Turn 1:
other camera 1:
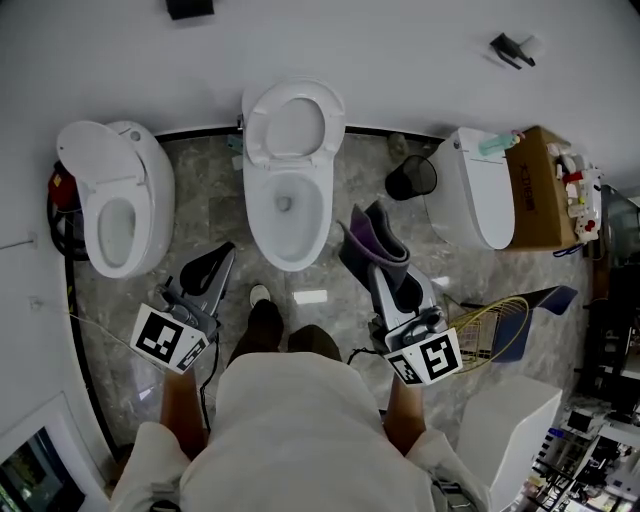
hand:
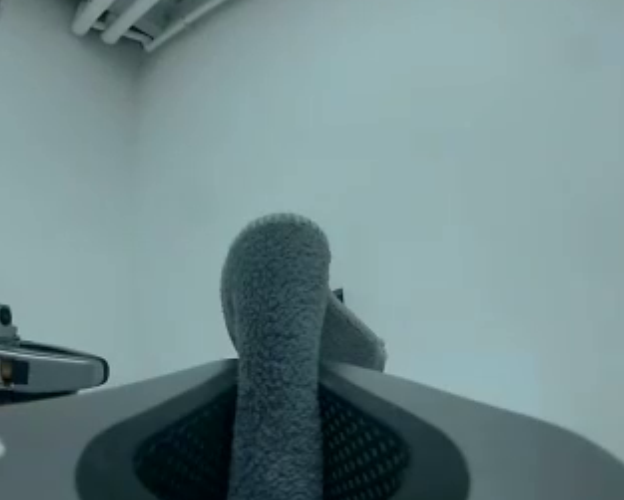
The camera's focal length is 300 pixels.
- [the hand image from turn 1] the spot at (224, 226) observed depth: 45.9 inches
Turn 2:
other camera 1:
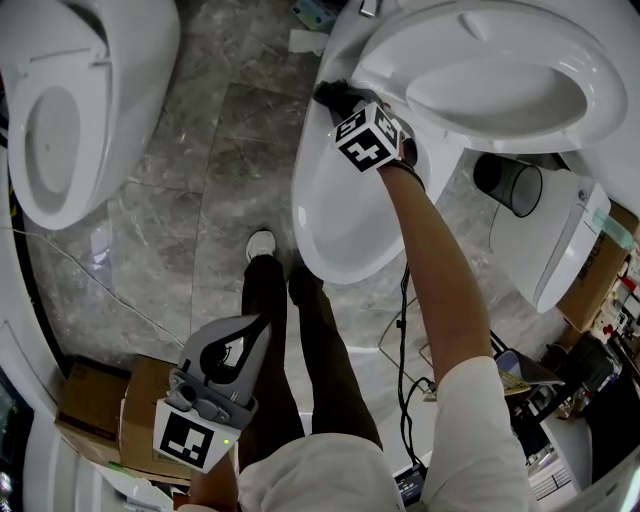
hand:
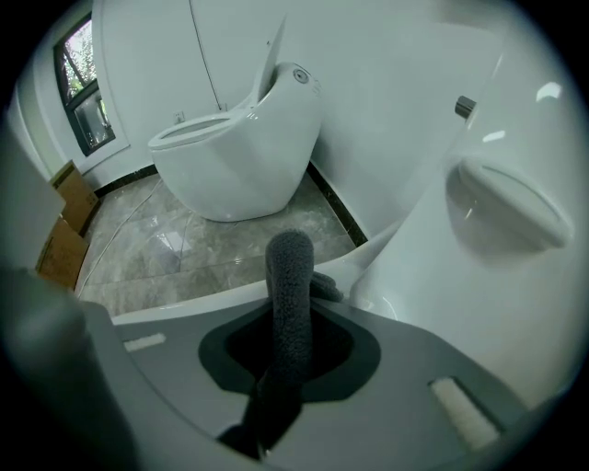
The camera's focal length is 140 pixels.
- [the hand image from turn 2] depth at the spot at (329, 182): 29.5 inches
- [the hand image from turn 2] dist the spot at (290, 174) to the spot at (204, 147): 11.8 inches
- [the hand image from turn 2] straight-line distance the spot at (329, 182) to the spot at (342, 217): 8.6 inches
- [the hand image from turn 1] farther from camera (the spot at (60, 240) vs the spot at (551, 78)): the spot at (60, 240)
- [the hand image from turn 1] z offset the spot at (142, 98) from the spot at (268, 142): 16.2 inches
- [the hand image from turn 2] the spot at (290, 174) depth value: 19.5 inches
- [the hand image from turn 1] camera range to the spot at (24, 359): 6.2 inches
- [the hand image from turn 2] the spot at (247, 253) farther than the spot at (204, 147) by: 9.8 inches
